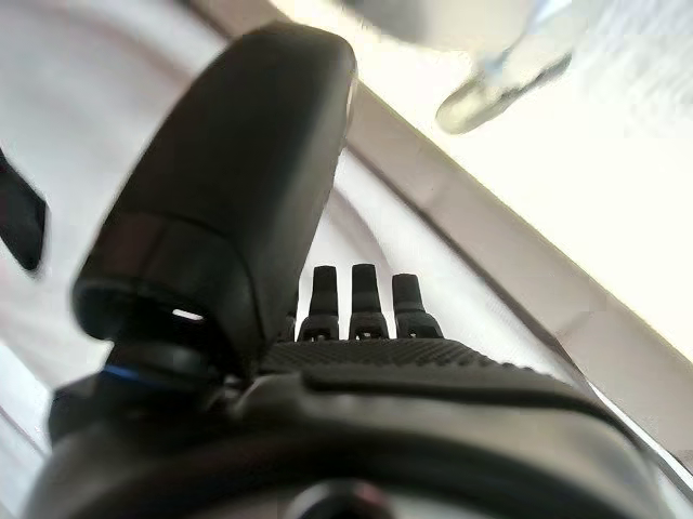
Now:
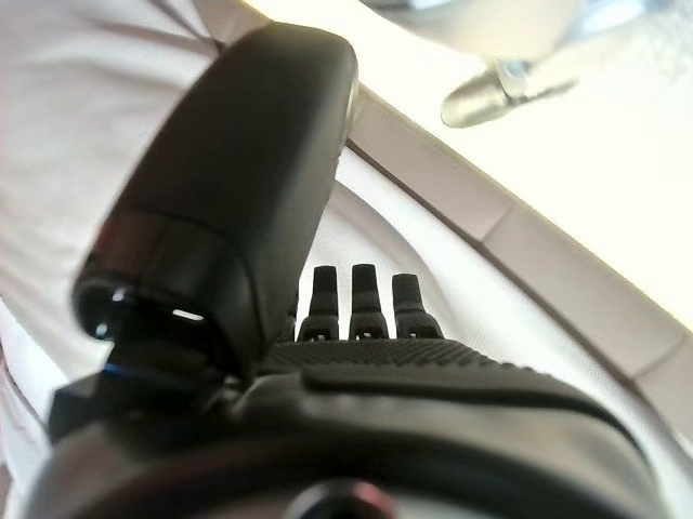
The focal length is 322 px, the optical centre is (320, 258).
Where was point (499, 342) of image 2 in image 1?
[443, 299]
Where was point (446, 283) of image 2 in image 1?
[396, 242]
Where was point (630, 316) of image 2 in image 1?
[567, 276]
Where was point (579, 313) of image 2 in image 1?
[521, 273]
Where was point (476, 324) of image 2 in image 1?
[423, 283]
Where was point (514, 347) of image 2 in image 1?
[457, 305]
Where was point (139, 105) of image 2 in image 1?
[60, 33]
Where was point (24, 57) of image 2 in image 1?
out of view
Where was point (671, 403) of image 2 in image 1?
[599, 358]
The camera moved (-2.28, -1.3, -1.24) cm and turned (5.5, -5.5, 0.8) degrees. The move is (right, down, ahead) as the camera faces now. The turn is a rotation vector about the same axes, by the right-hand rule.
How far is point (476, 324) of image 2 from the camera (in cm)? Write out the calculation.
In image 1: (423, 283)
Lens distortion: small
Without the rotation = (423, 283) rotated by (-5.5, 5.5, -0.8) degrees = (460, 314)
Disparity in x = 460 - 476 = -16 px
Pixels from centre = 460 - 320 = 140 px
Depth = (focal length * move right - pixels from centre * move ahead) / disparity = (322 * (-2.28) - 140 * (-1.24)) / (-16) = (-734.16 - (-173.6)) / (-16) = -560.56 / (-16) = 35.0 cm
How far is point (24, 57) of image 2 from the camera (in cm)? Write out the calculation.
In image 1: out of view, so can't triangulate
Depth: about 42.2 cm
